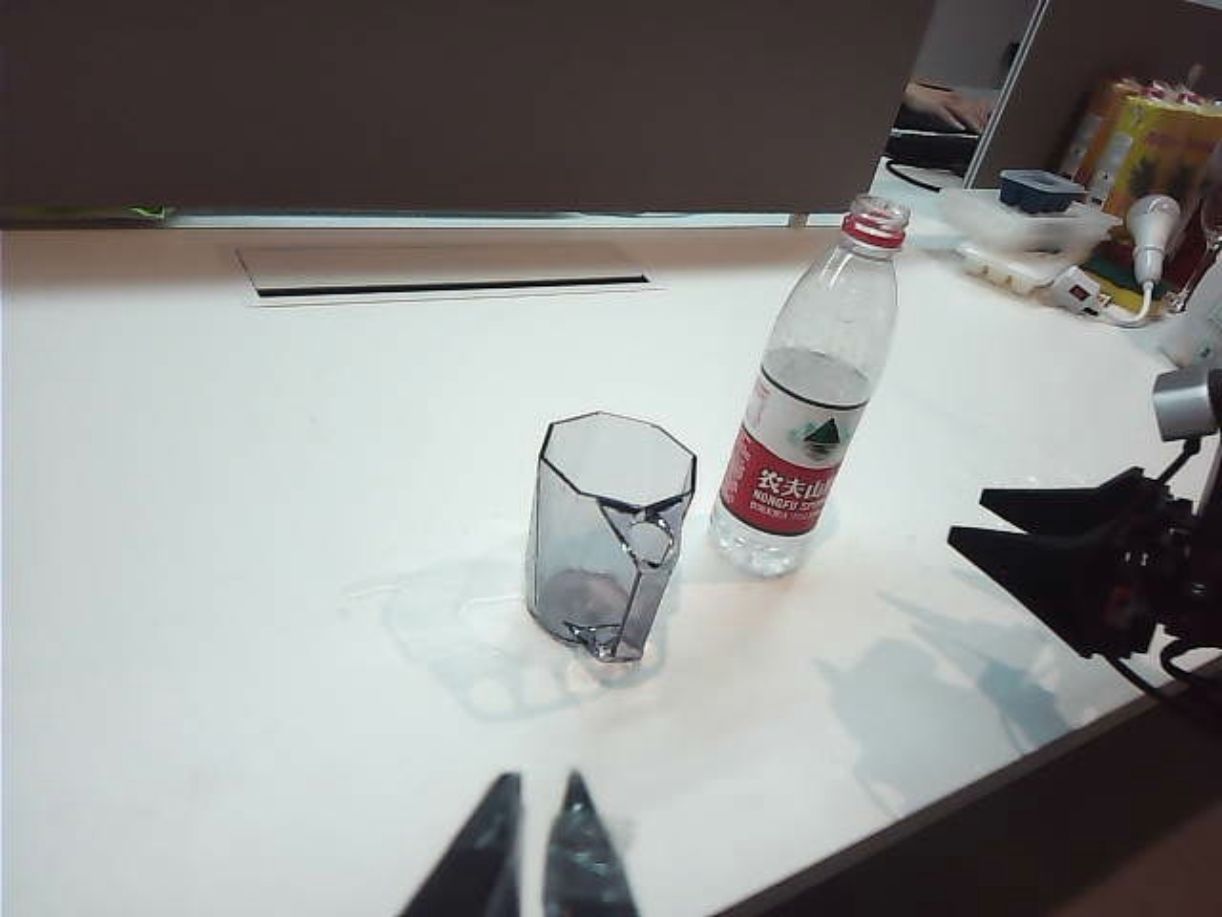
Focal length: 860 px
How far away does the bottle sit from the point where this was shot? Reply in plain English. From where the picture was taken, the bottle is about 46.1 centimetres away.
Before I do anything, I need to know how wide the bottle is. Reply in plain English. The bottle measures 6.1 centimetres across.
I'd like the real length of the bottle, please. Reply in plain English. At full length, the bottle measures close to 22.9 centimetres.
